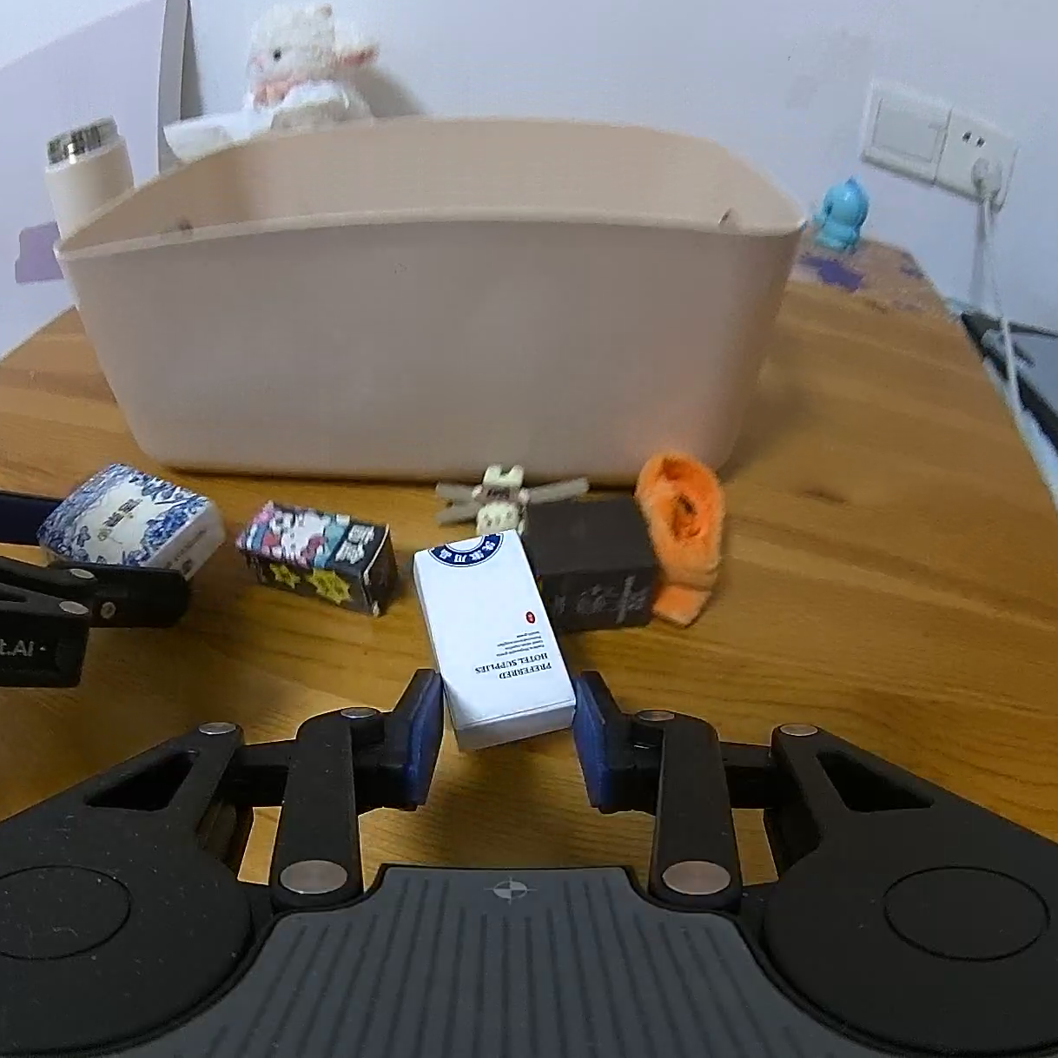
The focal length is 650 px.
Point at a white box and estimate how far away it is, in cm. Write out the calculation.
Position in the image: (497, 624)
Edges: (433, 655), (549, 624)
Size in the image = √((549 - 433)² + (655 - 624)²) = 120 px
Real size ≈ 2.8 cm
Depth = focal length × real size / size in the image = 650 × 2.8 / 120 = 15.2 cm
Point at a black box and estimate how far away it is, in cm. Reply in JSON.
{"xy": [597, 568], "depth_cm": 19.4}
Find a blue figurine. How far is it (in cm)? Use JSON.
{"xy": [844, 216], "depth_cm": 48.9}
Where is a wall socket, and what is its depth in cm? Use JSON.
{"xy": [940, 138], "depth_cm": 45.0}
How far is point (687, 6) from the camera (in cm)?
45.2
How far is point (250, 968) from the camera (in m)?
0.043
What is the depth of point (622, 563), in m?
0.195
